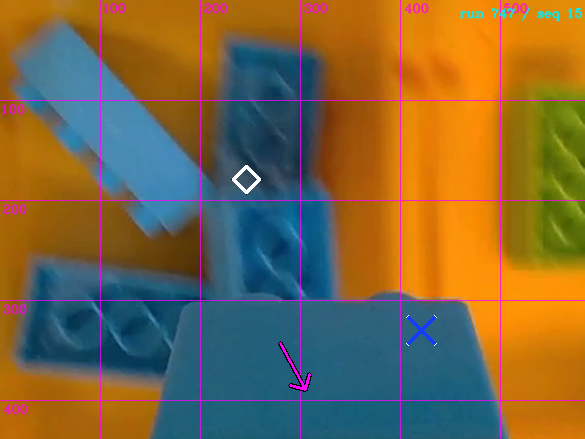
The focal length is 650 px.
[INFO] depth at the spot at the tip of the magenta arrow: 6.4 centimetres
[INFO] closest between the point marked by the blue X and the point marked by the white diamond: The point marked by the blue X
